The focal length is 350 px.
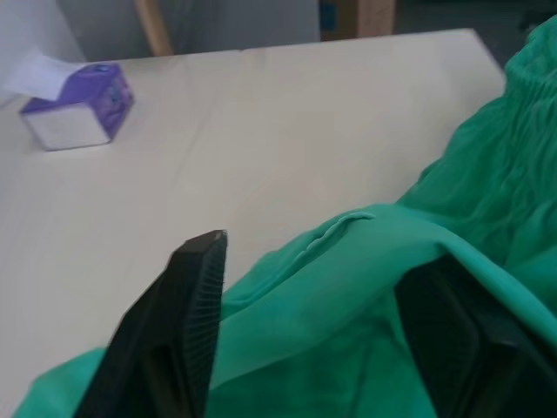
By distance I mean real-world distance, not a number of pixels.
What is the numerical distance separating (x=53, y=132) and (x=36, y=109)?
33mm

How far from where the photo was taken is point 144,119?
475 mm

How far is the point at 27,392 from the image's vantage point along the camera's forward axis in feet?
0.681

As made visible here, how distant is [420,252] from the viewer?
79 millimetres

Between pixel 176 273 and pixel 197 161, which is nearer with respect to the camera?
pixel 176 273

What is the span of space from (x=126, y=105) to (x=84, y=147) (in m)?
0.090

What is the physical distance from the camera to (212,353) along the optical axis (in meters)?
0.078

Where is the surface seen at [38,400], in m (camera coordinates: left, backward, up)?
(0.141, -0.199, -0.111)

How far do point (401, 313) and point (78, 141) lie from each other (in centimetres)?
47.6

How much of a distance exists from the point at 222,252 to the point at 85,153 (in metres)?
0.419

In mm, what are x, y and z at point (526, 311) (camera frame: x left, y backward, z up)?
(-45, -61, -18)

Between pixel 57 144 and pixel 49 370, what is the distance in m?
0.330

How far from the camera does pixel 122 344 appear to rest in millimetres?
62

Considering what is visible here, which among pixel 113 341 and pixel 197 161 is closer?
pixel 113 341

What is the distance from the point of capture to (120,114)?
0.472 metres

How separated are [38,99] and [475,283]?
50.8 centimetres

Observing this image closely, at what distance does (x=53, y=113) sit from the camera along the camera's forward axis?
418mm

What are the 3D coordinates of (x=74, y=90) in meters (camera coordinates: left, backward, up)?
(0.253, -0.420, 0.150)

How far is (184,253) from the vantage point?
0.080m

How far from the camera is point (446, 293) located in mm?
67
